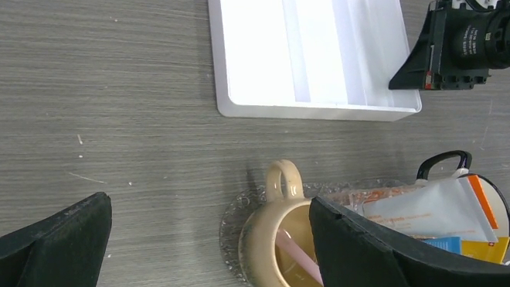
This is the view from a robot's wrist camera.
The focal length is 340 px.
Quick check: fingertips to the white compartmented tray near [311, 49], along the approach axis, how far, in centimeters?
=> 31.9 cm.
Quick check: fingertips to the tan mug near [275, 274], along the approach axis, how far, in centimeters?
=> 2.0 cm.
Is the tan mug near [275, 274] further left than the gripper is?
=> Nope.
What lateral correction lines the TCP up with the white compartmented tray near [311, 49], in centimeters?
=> Right: 13.3 cm.
